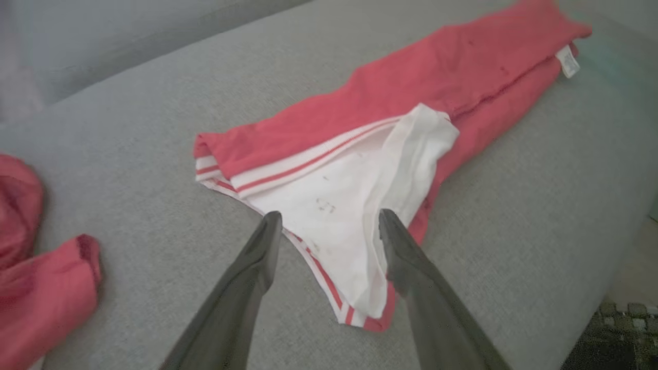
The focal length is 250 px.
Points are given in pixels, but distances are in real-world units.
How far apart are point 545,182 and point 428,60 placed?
142 mm

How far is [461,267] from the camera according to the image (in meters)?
0.17

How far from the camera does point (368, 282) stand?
5.05 inches

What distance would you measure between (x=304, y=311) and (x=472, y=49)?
278mm

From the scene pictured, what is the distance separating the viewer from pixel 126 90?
0.25m

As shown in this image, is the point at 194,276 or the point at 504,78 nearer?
the point at 194,276

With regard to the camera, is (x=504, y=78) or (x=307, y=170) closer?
(x=307, y=170)

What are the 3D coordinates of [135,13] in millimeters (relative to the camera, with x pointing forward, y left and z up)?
(386, 313, 297)

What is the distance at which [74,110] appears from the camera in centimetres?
23.7

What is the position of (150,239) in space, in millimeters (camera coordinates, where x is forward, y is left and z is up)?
(166, 119, -29)

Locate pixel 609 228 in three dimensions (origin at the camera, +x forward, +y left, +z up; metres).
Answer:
(0.202, -0.241, -0.028)

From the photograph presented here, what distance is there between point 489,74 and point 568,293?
0.644 ft

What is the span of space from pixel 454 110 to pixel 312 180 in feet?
0.42

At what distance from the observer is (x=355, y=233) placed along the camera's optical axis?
0.488 feet

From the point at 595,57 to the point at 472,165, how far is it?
0.957 feet

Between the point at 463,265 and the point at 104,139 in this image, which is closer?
the point at 463,265

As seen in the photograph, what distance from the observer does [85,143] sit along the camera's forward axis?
0.692 feet

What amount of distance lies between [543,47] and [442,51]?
13.1 cm

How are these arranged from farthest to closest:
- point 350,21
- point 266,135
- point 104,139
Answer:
1. point 350,21
2. point 104,139
3. point 266,135

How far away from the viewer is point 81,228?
0.17 meters

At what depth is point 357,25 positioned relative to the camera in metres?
0.30

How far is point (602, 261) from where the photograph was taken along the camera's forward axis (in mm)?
191

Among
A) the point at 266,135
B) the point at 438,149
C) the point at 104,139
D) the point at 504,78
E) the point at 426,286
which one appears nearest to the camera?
the point at 426,286
